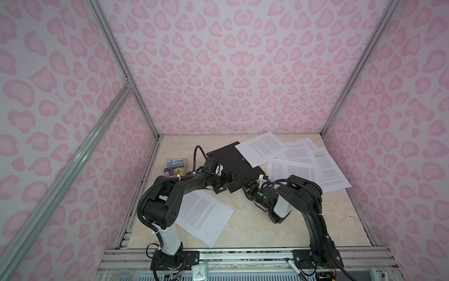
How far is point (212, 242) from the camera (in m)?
0.80
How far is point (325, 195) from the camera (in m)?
0.95
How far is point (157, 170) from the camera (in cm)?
105.7
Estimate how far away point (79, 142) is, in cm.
66.3
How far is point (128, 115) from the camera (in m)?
0.97
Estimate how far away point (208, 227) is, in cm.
84.8
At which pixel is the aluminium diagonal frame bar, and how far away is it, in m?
(69, 165), 0.595 m
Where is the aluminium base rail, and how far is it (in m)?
(124, 262), 0.761 m
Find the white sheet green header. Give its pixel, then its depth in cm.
(330, 172), 103.0 cm
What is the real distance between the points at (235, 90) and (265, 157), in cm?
44.1
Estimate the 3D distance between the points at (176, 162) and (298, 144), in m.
0.79
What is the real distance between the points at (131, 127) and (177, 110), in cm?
28.0
